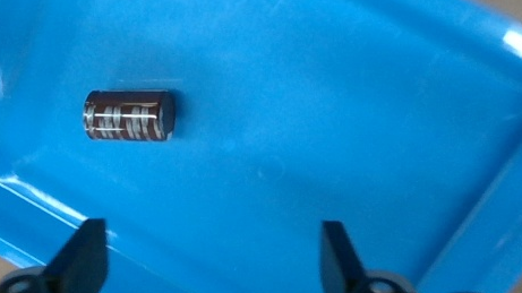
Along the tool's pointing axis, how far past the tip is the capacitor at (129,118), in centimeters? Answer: 7.7
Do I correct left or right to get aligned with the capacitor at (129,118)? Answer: left
